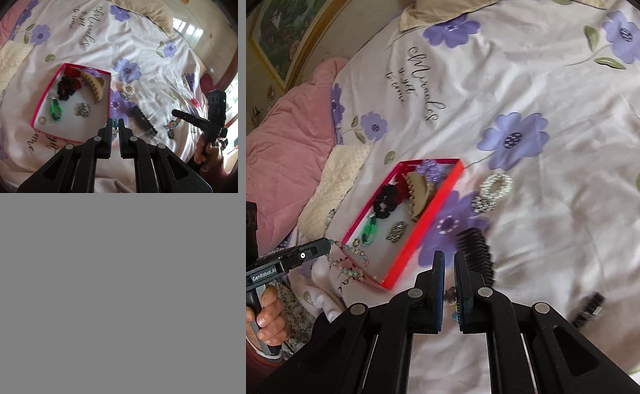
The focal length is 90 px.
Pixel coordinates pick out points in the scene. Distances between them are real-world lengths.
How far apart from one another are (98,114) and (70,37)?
42.6cm

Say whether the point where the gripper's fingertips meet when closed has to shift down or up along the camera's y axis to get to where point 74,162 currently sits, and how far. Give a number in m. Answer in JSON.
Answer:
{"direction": "down", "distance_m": 0.020}

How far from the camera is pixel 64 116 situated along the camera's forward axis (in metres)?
0.233

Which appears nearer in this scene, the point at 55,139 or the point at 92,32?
the point at 55,139

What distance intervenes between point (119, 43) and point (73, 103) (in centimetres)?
42.2

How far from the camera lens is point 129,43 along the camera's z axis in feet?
1.614

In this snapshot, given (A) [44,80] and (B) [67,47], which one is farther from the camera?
(B) [67,47]

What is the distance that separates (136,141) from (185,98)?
622 millimetres

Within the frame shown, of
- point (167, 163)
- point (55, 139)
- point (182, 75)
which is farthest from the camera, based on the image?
point (182, 75)

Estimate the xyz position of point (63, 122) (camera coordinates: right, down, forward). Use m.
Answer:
(-0.143, 0.068, 0.222)

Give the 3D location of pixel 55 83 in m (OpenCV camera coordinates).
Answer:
(-0.216, -0.053, 0.279)

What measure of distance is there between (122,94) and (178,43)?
2.420 ft

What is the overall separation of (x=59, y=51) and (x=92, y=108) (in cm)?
34.0

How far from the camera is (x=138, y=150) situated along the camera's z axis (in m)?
0.063

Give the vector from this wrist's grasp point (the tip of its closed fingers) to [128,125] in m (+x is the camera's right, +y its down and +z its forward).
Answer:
(0.046, 0.055, 0.160)

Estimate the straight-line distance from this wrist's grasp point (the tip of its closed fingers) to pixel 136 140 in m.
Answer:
0.059

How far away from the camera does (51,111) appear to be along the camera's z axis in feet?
0.711

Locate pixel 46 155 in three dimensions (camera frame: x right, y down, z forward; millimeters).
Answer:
(-149, 126, 128)

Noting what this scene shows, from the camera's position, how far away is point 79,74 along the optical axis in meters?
0.345

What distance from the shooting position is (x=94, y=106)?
0.949ft

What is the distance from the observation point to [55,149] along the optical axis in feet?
0.486

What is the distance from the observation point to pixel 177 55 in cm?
62.4

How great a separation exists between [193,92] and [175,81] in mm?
314

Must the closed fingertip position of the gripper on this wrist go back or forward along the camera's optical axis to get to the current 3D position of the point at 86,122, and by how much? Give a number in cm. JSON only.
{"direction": "forward", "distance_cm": 11.6}

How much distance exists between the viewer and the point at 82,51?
40.6cm

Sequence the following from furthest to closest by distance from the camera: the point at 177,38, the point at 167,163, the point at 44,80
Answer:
1. the point at 177,38
2. the point at 44,80
3. the point at 167,163

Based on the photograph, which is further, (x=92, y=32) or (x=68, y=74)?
(x=92, y=32)
